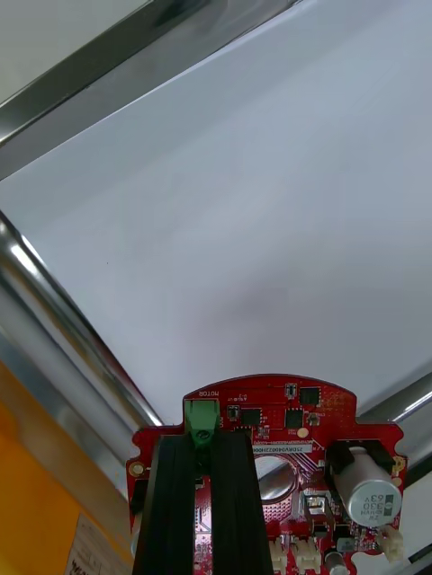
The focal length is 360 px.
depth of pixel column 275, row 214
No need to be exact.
18 cm
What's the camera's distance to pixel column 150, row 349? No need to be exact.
19 cm
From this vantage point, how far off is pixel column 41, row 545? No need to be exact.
16 cm
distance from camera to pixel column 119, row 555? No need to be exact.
20 cm
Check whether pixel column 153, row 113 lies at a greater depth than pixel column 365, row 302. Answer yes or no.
No
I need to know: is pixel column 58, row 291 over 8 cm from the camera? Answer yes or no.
Yes
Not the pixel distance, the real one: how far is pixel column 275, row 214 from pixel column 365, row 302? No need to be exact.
7 cm
